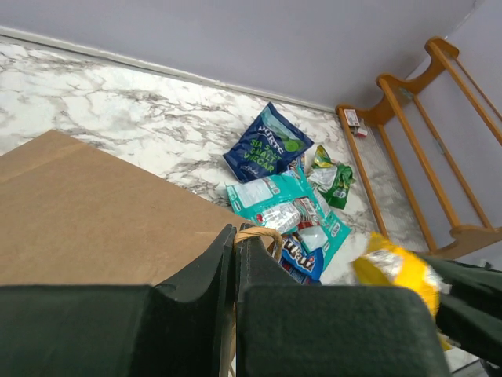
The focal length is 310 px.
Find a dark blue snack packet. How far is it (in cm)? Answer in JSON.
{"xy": [263, 152], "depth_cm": 61.7}
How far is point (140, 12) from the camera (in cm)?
59.9
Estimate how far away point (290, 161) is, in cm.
64.8
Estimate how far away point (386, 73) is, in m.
0.854
